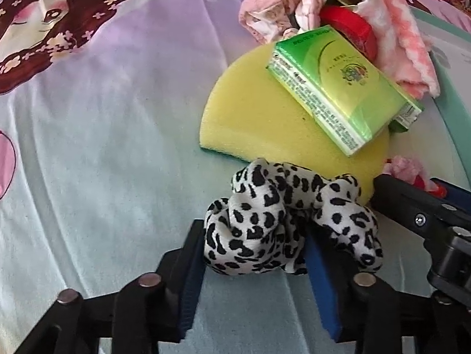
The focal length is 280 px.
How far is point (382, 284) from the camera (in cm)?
7.1
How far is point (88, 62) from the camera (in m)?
0.16
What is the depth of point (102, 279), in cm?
10.6
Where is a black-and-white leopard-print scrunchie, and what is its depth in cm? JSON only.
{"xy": [268, 221], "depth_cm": 8.9}
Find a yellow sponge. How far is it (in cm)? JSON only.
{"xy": [254, 116], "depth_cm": 13.0}
